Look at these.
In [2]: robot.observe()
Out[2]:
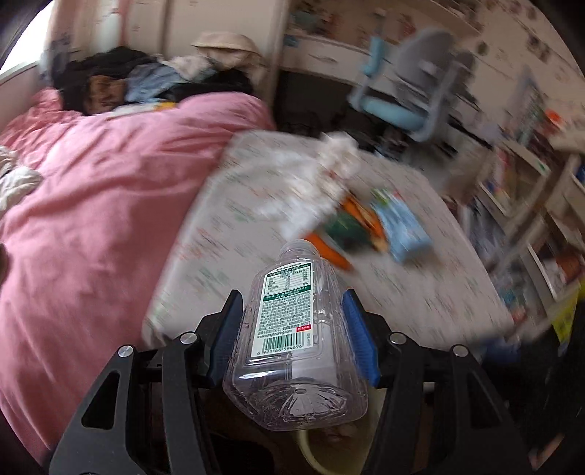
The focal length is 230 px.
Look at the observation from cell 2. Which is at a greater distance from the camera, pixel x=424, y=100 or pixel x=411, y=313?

Pixel x=424, y=100 lies farther out.

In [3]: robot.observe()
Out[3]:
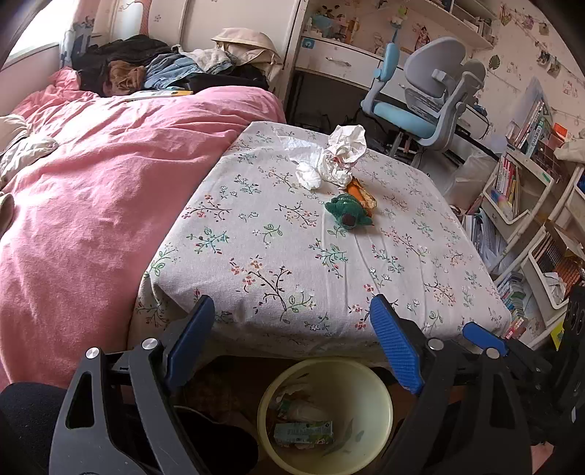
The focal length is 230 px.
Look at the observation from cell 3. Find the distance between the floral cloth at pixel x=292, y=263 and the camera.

Its depth is about 221 millimeters.

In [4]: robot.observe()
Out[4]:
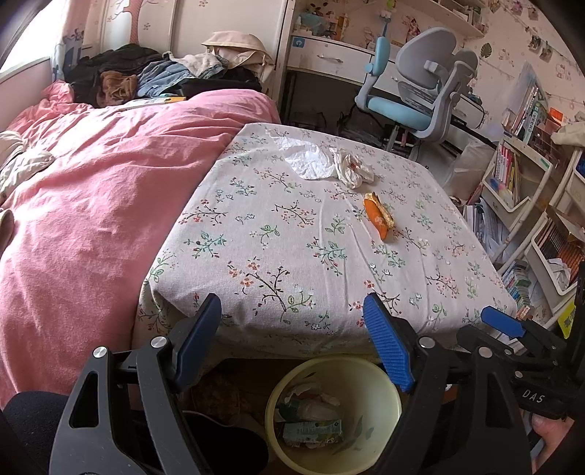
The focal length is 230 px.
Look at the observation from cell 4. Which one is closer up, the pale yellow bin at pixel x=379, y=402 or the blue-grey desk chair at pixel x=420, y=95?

The pale yellow bin, by the look of it.

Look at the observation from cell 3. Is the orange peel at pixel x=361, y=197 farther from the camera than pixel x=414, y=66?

no

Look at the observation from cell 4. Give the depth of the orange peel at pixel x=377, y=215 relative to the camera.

The depth is 292 millimeters.

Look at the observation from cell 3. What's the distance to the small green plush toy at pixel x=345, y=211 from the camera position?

Somewhere near 275 millimeters.

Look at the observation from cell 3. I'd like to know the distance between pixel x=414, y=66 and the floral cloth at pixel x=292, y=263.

Just about 881 millimeters.

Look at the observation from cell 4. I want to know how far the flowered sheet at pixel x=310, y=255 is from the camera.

236 millimeters.

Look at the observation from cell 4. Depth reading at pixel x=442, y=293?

That's 222 millimeters.

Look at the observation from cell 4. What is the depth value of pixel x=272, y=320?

It's about 191 millimeters away.

